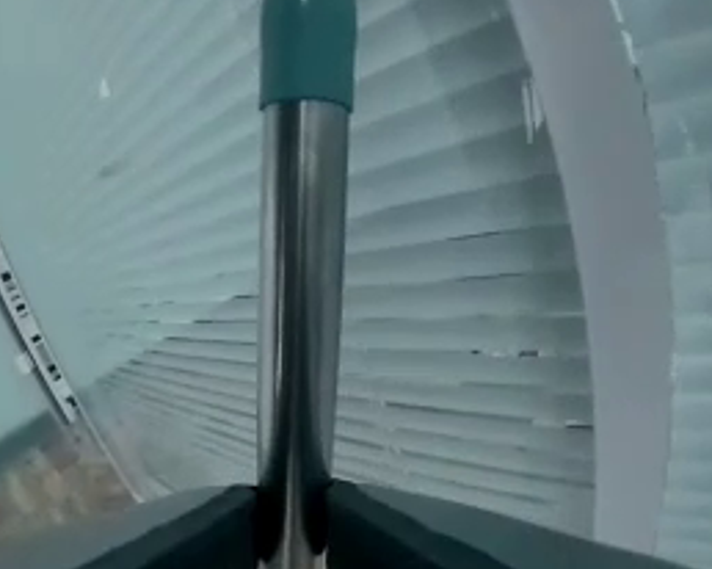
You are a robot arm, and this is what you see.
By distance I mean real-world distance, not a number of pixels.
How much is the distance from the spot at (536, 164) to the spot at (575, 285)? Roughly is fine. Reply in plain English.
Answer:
approx 52 mm
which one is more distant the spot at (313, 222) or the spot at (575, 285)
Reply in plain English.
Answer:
The spot at (575, 285) is further.
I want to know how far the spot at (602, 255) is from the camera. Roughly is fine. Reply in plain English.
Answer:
It's roughly 147 mm from the lens.
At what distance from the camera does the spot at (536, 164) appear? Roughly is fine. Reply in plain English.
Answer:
155 mm or so.
